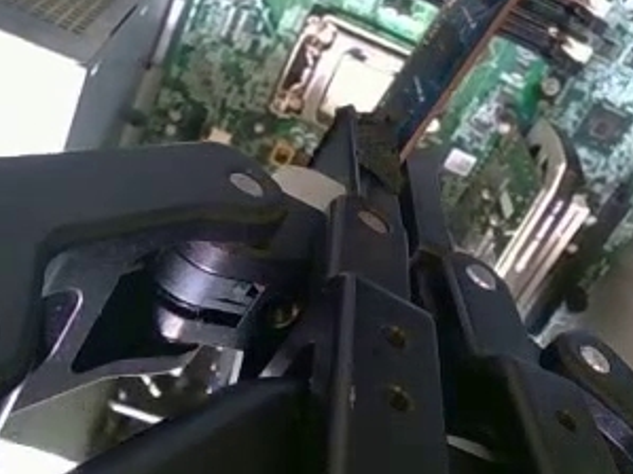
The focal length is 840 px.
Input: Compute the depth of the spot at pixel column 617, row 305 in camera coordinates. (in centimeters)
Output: 41.5 centimeters.
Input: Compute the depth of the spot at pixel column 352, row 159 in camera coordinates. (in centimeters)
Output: 14.6 centimeters.
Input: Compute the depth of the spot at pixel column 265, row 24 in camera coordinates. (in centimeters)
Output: 37.2 centimeters.
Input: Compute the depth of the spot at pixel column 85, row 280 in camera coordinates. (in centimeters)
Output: 9.2 centimeters.
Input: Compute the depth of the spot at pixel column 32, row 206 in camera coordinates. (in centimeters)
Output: 8.5 centimeters.
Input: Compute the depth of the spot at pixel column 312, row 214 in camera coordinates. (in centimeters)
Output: 12.5 centimeters.
